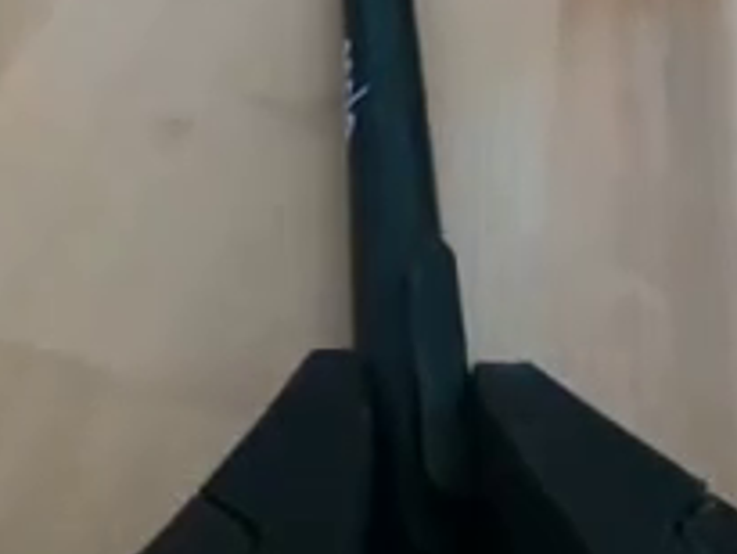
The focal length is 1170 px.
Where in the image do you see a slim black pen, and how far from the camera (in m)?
[379,160], 0.119 m

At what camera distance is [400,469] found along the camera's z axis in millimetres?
96

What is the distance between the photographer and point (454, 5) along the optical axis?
145 mm

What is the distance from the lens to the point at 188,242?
0.114m

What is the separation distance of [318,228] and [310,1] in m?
0.038

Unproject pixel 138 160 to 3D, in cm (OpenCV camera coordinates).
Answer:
(-2.4, -1.2, 12.0)

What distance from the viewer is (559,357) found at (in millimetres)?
111

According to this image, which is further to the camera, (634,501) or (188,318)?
(188,318)

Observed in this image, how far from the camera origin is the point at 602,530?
73 millimetres

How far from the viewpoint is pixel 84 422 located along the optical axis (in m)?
0.099

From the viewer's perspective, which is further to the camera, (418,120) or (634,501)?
(418,120)

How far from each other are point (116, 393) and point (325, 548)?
0.126 feet

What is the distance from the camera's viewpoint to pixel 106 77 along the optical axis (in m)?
0.128

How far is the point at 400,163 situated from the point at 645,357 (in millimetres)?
30

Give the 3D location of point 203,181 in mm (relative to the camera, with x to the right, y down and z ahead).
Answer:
(-17, -10, 119)

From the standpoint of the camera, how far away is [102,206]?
4.53 inches
